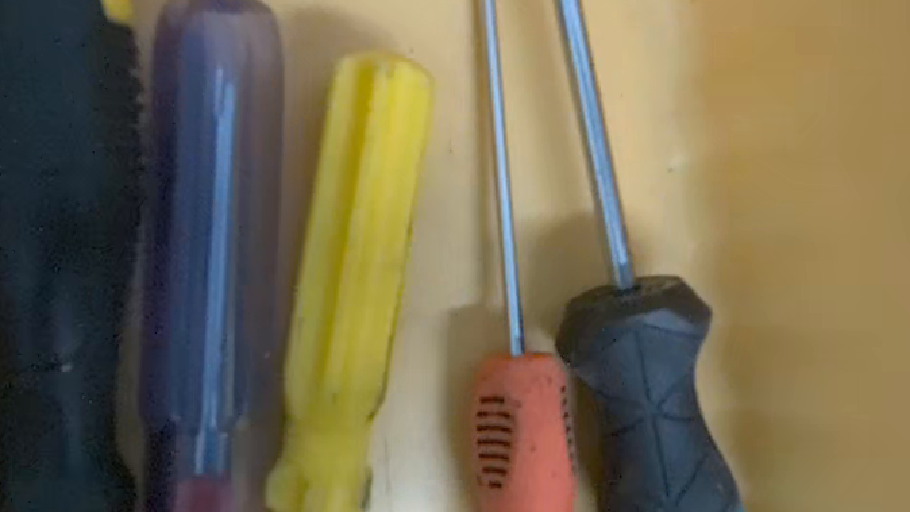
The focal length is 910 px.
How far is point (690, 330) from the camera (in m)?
0.151
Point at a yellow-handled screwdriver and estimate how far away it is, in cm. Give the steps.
Location: (378, 89)
Endpoints: (284, 367), (386, 383)
Size in the image = √((386 - 284)² + (383 - 367)²) = 103 px
Physical size ≈ 1.5 cm
Depth = focal length · physical size / size in the image = 910 · 1.5 / 103 = 13.3 cm
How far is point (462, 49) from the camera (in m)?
0.160
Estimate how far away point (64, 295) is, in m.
0.118
